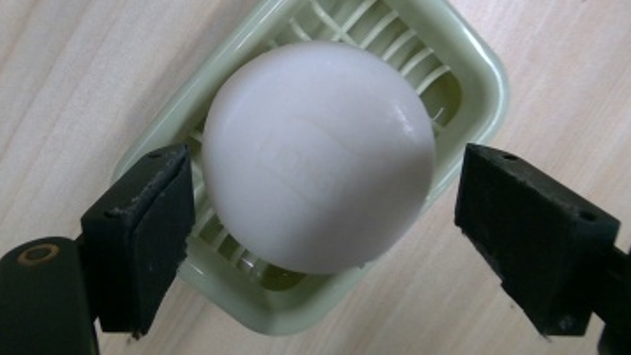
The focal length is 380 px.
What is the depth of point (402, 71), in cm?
14.8
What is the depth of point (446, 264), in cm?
16.8
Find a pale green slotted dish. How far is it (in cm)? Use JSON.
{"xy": [467, 64], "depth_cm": 13.0}
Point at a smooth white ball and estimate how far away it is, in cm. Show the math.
Location: (319, 151)
Edges: (201, 157), (434, 157)
Span in pixels = 434 - 201 = 233 px
Physical span ~ 5.7 cm
Distance = focal length * physical span / span in pixels = 380 * 5.7 / 233 = 9.3 cm
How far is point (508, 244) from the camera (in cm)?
8.0
